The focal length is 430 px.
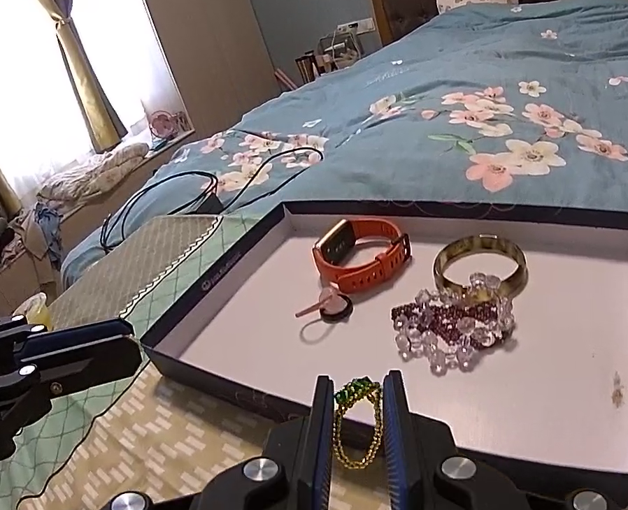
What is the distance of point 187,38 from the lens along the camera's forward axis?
7.632ft

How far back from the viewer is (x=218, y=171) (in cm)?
97.1

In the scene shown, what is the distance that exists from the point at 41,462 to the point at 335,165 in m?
0.53

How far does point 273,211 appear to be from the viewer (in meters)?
0.38

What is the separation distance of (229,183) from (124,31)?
214.2cm

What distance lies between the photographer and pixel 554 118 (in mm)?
651

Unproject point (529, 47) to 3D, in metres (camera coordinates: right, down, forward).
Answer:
(0.641, -0.655, 1.090)

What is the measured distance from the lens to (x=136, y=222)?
938 mm

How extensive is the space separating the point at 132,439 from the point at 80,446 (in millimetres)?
49

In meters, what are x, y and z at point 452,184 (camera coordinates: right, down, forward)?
(0.169, -0.088, 0.506)

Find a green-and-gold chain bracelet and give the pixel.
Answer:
(354, 415)

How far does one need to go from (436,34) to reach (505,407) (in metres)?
1.76

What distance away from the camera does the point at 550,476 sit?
0.418ft

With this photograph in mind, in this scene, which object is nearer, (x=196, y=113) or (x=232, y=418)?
(x=232, y=418)

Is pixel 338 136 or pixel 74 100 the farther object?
pixel 74 100

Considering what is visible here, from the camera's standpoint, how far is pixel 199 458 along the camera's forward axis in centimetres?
21.8

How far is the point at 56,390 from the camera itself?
0.14m

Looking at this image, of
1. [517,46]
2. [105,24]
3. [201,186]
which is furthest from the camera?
[105,24]
